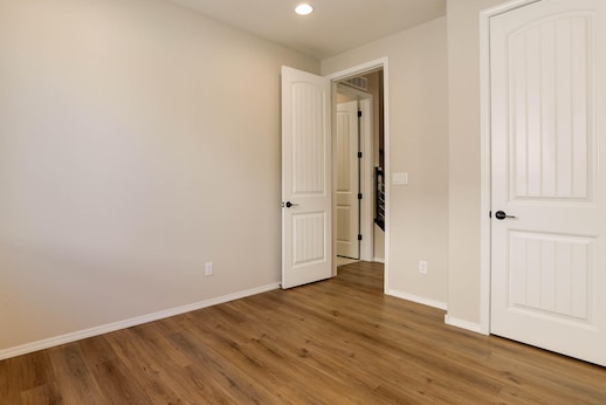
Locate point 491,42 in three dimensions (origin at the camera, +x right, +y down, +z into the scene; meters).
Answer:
(1.42, -1.21, 2.57)

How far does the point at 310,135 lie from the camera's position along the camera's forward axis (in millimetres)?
3779

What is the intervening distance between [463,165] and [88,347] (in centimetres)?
316

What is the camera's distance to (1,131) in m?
1.95

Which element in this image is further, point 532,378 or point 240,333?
point 240,333

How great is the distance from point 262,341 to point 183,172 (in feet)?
5.16

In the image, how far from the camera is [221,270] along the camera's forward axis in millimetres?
3171

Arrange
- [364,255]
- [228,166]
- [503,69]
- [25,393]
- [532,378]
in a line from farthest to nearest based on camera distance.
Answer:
[364,255], [228,166], [503,69], [532,378], [25,393]

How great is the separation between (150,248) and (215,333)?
889mm

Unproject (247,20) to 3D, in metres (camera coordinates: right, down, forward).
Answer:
(-0.55, -1.76, 3.08)

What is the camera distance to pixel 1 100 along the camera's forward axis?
195 centimetres

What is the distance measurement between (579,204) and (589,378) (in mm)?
1053

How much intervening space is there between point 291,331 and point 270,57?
2.79m

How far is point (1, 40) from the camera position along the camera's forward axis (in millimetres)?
1940

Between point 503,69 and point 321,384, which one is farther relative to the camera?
point 503,69

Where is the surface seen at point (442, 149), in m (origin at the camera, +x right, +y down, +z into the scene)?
(1.29, -0.50, 3.14)

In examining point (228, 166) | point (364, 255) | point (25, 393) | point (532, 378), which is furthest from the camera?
point (364, 255)

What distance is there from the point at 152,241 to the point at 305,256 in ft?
5.68

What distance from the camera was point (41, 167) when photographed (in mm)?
2108

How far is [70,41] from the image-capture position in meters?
2.21

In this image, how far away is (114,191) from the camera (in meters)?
2.45

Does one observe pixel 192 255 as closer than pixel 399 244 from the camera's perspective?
Yes

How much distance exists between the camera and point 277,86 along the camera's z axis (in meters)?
3.61
